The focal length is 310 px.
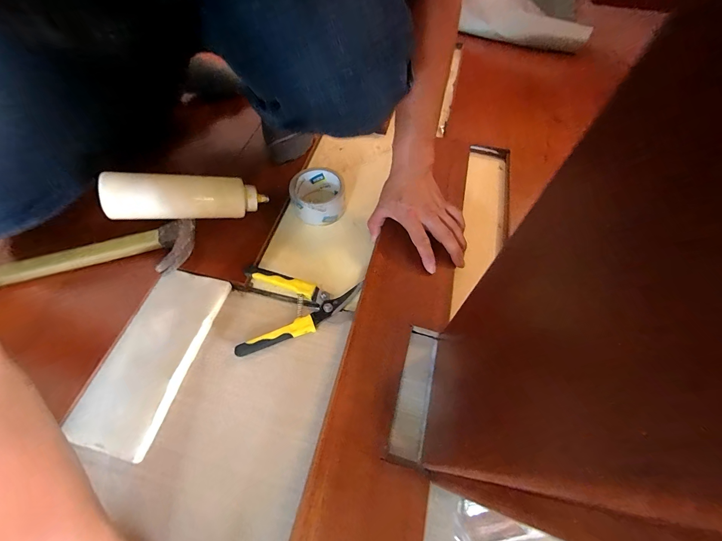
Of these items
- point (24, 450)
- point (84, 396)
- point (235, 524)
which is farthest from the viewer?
point (84, 396)

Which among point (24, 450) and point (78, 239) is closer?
point (24, 450)

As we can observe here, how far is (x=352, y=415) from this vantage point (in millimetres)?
366

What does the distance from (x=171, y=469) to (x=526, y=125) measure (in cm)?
87.1

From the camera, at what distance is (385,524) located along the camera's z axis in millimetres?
312

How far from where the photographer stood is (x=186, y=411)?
38.7 centimetres

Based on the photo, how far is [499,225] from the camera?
545 millimetres

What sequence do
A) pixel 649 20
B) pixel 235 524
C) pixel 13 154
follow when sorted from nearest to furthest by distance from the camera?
pixel 235 524, pixel 13 154, pixel 649 20

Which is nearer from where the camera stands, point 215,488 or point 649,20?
point 215,488

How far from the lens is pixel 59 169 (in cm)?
46.3

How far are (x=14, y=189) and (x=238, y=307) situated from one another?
32.5cm

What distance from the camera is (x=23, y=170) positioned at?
1.402 ft

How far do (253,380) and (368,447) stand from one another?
0.553ft

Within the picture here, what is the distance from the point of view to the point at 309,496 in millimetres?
326

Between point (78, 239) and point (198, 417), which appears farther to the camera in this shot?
point (78, 239)

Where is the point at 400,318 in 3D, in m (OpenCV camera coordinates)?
(0.055, 0.065, 0.429)

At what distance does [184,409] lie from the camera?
1.271 feet

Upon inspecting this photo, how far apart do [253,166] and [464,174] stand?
1.334 feet

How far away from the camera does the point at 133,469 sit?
0.357 metres

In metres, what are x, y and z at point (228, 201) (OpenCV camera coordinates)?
(-0.198, -0.104, 0.472)

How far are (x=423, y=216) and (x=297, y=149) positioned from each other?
0.306 metres

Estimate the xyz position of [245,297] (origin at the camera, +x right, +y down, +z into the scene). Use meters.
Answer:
(-0.171, 0.039, 0.466)

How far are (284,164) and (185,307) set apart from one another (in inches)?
12.96
